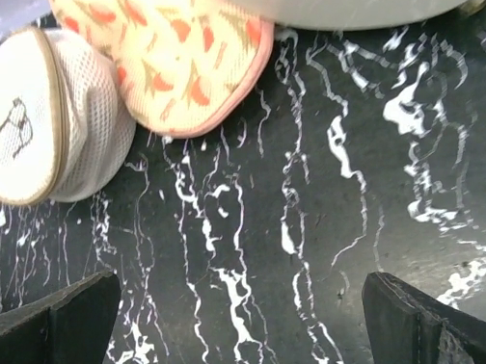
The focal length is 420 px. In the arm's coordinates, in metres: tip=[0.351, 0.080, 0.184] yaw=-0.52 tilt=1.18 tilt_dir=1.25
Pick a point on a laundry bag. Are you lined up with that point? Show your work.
Laundry bag: pixel (50, 122)
Where the gripper would land if lowered straight down: (349, 309)
Error right in the picture ≈ -0.204 m
Error up in the picture ≈ 0.146 m
Picture right, in the arm's axes = (cos(yaw), sin(yaw)) = (cos(-0.52), sin(-0.52)) = (0.868, -0.497)
Picture up, in the arm's axes = (-sin(yaw), cos(yaw)) = (0.497, 0.868)
Move = error right × picture right + error up × picture up = -0.204 × (0.868, -0.497) + 0.146 × (0.497, 0.868) = (-0.105, 0.228) m
New position = tip + move = (0.351, 0.080) + (-0.105, 0.228) = (0.246, 0.308) m
Distance to move = √((-0.105)² + 0.228²) = 0.251 m
Lined up (within 0.02 m)? 0.251 ≥ 0.02, so no
